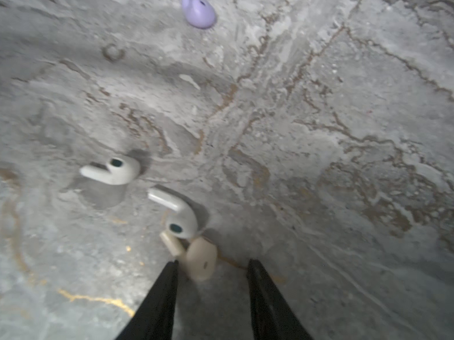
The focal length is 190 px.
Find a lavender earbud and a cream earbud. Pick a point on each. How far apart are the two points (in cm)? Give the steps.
Lavender earbud: pixel (198, 9), depth ≈ 10.8 cm
Cream earbud: pixel (201, 259), depth ≈ 9.7 cm
Gap across the image ≈ 12.7 cm
Depth gap = 10.8 − 9.7 = 1.1 cm
Straight-line distance = √(gap across the image² + depth gap²) = √(12.7² + 1.1²) = 12.7 cm
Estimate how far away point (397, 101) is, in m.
0.11
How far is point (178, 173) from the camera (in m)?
0.11
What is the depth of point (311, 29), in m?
0.12
